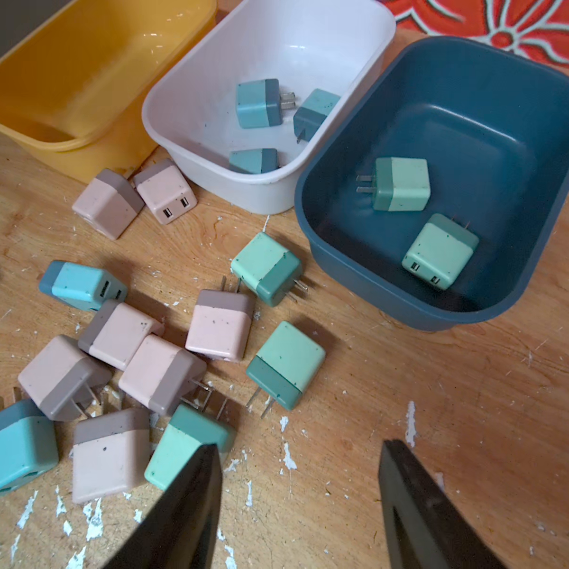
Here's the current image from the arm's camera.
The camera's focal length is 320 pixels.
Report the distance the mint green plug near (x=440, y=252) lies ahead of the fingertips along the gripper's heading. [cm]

That'd be 16.9 centimetres.

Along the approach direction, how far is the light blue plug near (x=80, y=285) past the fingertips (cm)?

Estimated 14.9 centimetres.

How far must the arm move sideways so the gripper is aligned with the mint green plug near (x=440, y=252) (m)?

Roughly 0.108 metres right for the mint green plug near (x=440, y=252).

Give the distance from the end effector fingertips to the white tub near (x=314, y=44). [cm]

I estimate 43.3 centimetres.

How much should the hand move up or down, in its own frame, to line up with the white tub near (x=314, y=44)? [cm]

The up/down move of the end effector in its own frame that lines it up with the white tub near (x=314, y=44) is 15.1 centimetres up.

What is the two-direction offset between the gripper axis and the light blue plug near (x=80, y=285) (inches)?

Aligning the claw with the light blue plug near (x=80, y=285) in the end effector's frame takes 6.6 inches left and 1.0 inches down.

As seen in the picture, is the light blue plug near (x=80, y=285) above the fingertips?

Yes.

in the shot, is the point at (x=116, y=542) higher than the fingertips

No.

